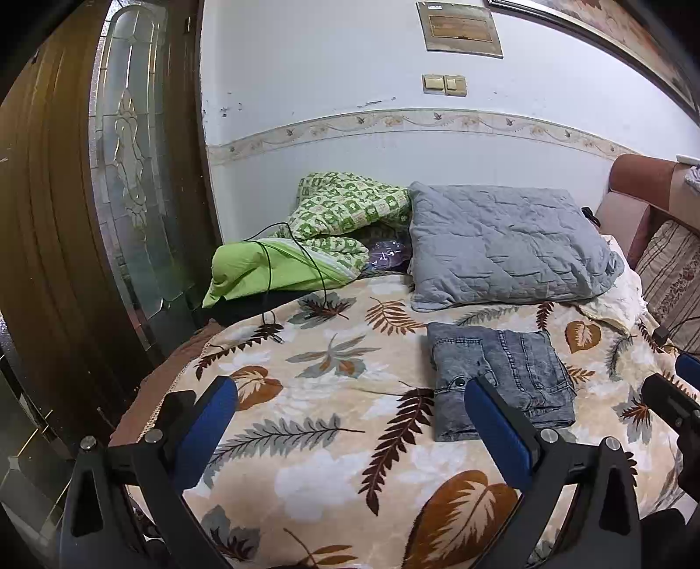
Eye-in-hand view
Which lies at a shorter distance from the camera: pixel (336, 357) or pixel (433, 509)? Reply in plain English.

Pixel (433, 509) is closer to the camera.

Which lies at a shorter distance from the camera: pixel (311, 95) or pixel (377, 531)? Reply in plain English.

Pixel (377, 531) is closer to the camera.

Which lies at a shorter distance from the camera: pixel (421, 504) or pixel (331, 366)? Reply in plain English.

Pixel (421, 504) is closer to the camera.

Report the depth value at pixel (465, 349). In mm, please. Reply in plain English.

That's 413 millimetres.

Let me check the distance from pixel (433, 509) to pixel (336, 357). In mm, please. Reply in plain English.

331 millimetres or so.

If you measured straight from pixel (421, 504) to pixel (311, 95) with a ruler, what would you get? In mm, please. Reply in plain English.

1266 millimetres

